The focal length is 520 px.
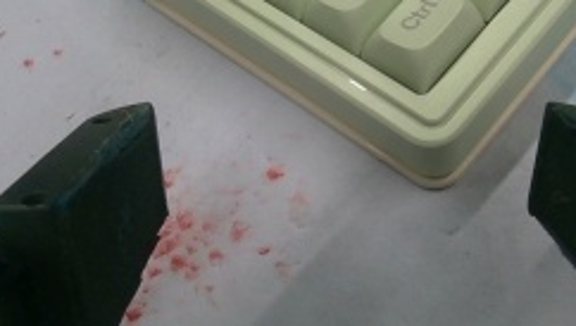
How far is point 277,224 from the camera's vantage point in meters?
0.131

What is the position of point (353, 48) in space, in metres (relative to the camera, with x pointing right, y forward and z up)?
(0.015, 0.118, 0.026)

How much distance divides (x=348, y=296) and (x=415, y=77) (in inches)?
2.02

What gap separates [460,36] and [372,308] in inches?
2.47

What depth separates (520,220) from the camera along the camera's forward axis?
0.113 metres

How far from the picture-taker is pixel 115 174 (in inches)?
3.44

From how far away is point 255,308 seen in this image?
0.404ft

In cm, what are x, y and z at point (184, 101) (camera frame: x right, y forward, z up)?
(-3.1, 15.9, 1.9)

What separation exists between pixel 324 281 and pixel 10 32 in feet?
0.520

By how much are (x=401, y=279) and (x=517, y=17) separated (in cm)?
6.3

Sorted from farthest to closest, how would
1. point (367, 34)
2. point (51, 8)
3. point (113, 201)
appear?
point (51, 8) > point (367, 34) > point (113, 201)

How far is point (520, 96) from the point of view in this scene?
0.120 meters

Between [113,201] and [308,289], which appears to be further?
[308,289]

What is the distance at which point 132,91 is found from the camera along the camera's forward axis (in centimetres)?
16.8

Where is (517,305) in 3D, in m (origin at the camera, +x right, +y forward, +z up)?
(0.048, 0.105, -0.030)

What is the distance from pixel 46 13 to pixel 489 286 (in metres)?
0.182

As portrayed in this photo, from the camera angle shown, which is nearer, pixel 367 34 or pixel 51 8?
pixel 367 34

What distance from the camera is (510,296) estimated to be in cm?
10.6

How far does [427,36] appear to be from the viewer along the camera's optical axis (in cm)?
10.7

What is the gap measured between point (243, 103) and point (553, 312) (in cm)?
9.6

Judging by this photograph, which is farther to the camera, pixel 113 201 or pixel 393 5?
pixel 393 5

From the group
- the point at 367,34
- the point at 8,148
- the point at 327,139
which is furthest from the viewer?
the point at 8,148

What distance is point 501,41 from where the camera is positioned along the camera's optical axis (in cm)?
10.9
